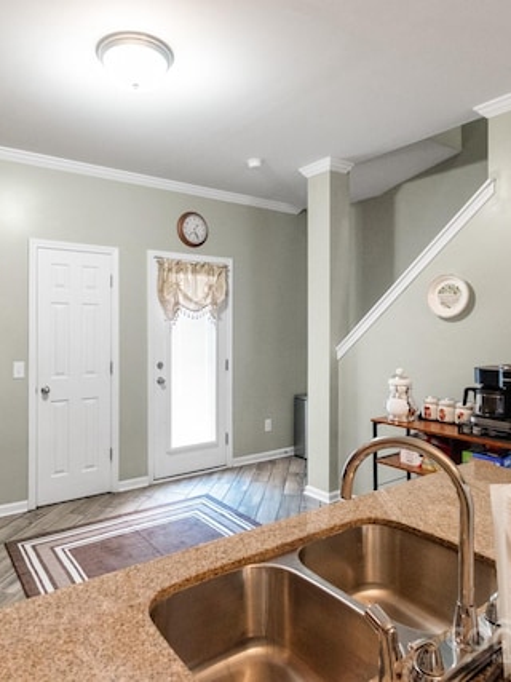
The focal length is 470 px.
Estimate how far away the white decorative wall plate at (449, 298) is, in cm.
301.4
